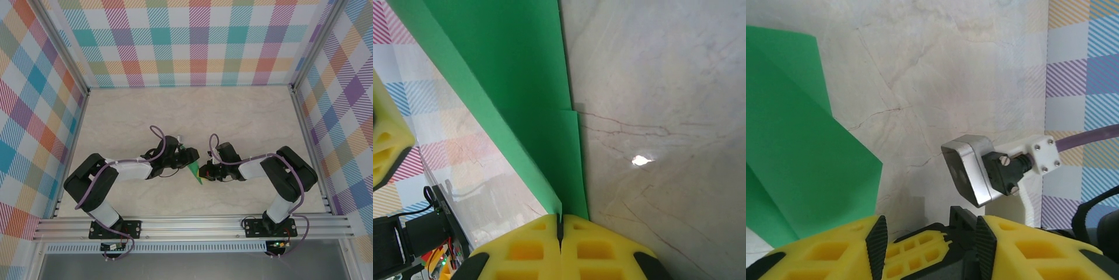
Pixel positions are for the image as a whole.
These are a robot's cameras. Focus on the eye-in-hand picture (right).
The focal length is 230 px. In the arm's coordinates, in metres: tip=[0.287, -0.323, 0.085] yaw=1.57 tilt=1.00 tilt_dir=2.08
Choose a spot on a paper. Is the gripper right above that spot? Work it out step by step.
Paper: pixel (799, 146)
Going straight down, the gripper lands at: (839, 200)
Offset right in the picture ≈ -0.021 m
Offset up in the picture ≈ 0.032 m
Picture right, in the arm's axes = (cos(yaw), sin(yaw)) = (cos(1.57), sin(1.57)) = (0.001, 1.000)
Picture up, in the arm's axes = (-sin(yaw), cos(yaw)) = (-1.000, 0.001)
Move = offset right × picture right + offset up × picture up = -0.021 × (0.001, 1.000) + 0.032 × (-1.000, 0.001) = (-0.032, -0.021) m
New position = tip + move = (0.287, -0.323) + (-0.032, -0.021) = (0.255, -0.344) m
Length of the move = √((-0.032)² + (-0.021)²) = 0.038 m
Lined up (within 0.02 m)? 0.038 ≥ 0.02, so no
